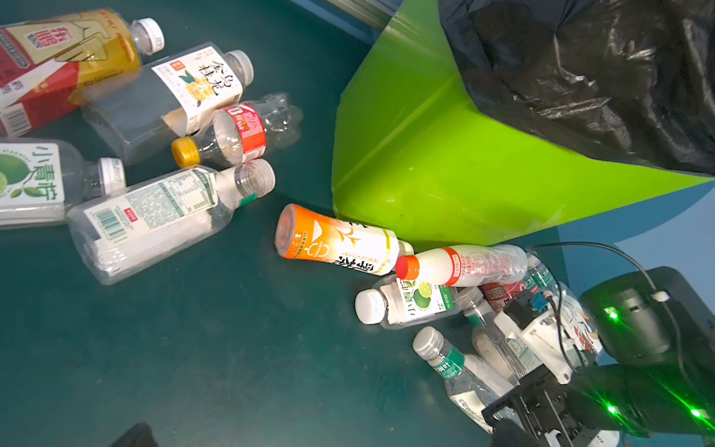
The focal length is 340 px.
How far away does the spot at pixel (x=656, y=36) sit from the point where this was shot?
Roughly 8.1 in from the viewpoint.
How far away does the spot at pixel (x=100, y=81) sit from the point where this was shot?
Roughly 11.8 in from the viewpoint.
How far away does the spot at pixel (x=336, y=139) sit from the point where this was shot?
Roughly 19.7 in from the viewpoint.
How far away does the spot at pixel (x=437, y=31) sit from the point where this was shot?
Roughly 12.9 in from the viewpoint.
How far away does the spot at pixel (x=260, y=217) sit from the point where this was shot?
Roughly 15.7 in from the viewpoint.
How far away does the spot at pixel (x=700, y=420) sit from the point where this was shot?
Roughly 10.8 in from the viewpoint.
